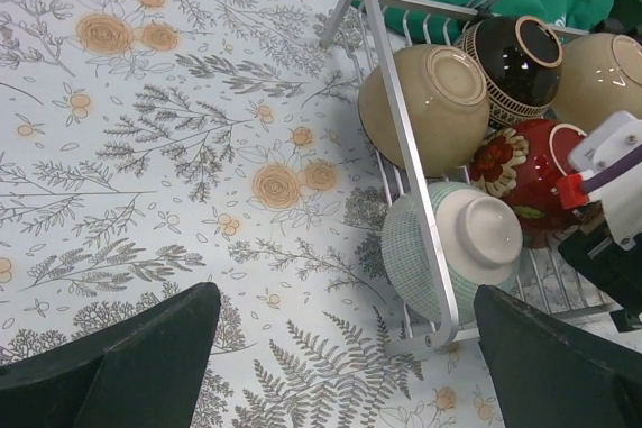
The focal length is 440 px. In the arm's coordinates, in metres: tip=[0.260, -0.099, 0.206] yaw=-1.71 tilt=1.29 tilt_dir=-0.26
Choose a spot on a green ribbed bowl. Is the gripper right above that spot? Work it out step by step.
Green ribbed bowl: at (402, 245)
Going straight down, the gripper lands at: (245, 358)
Gap right in the image: about 0.087 m
Gap up in the image: about 0.073 m
Image right, in the arm's axes = (cos(yaw), sin(yaw)) = (cos(-1.71), sin(-1.71)) = (-0.139, -0.990)
Image up, in the arm's axes = (-sin(yaw), cos(yaw)) = (0.990, -0.139)
Move = gap right * image right + gap up * image up = 0.087 * (-0.139, -0.990) + 0.073 * (0.990, -0.139) = (0.060, -0.096) m
New position = tip + move = (0.260, -0.099) + (0.060, -0.096) = (0.320, -0.195) m
Distance to move = sqrt(0.060^2 + (-0.096)^2) = 0.113 m
Lined up (within 0.02 m)? 0.113 >= 0.02, so no
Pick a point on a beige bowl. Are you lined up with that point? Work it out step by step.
Beige bowl: at (442, 82)
Going straight down, the gripper lands at: (245, 358)
Gap right in the image: about 0.104 m
Gap up in the image: about 0.188 m
Image right, in the arm's axes = (cos(yaw), sin(yaw)) = (cos(-1.71), sin(-1.71)) = (-0.139, -0.990)
Image up, in the arm's axes = (-sin(yaw), cos(yaw)) = (0.990, -0.139)
Move = gap right * image right + gap up * image up = 0.104 * (-0.139, -0.990) + 0.188 * (0.990, -0.139) = (0.172, -0.129) m
New position = tip + move = (0.260, -0.099) + (0.172, -0.129) = (0.432, -0.228) m
Distance to move = sqrt(0.172^2 + (-0.129)^2) = 0.215 m
Lined up (within 0.02 m)? 0.215 >= 0.02, so no
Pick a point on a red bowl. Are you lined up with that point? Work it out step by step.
Red bowl: at (520, 163)
Going straight down, the gripper lands at: (245, 358)
Gap right in the image: about 0.181 m
Gap up in the image: about 0.148 m
Image right, in the arm's axes = (cos(yaw), sin(yaw)) = (cos(-1.71), sin(-1.71)) = (-0.139, -0.990)
Image up, in the arm's axes = (-sin(yaw), cos(yaw)) = (0.990, -0.139)
Move = gap right * image right + gap up * image up = 0.181 * (-0.139, -0.990) + 0.148 * (0.990, -0.139) = (0.121, -0.200) m
New position = tip + move = (0.260, -0.099) + (0.121, -0.200) = (0.381, -0.299) m
Distance to move = sqrt(0.121^2 + (-0.200)^2) = 0.234 m
Lined up (within 0.02 m)? 0.234 >= 0.02, so no
